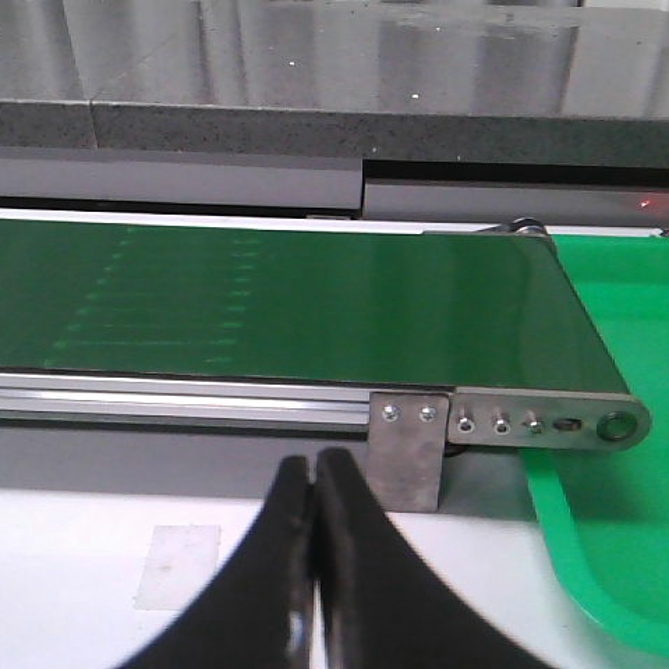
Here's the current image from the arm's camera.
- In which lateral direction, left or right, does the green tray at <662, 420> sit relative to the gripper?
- right
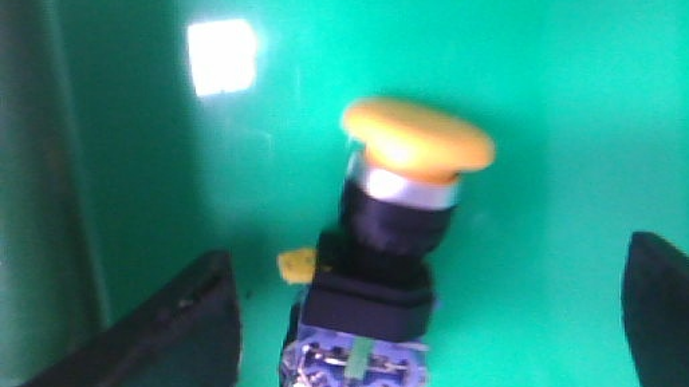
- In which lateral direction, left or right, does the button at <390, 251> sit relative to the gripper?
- left
